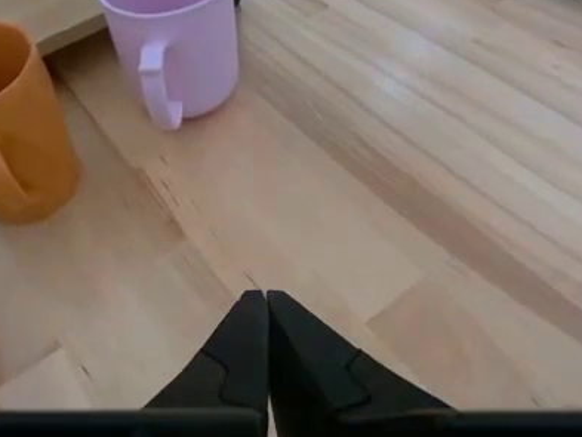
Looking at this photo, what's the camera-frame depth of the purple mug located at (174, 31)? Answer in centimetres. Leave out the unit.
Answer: 28.5
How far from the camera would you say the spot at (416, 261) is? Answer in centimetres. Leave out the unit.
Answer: 28.4
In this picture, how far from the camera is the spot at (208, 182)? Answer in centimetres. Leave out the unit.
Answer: 31.7
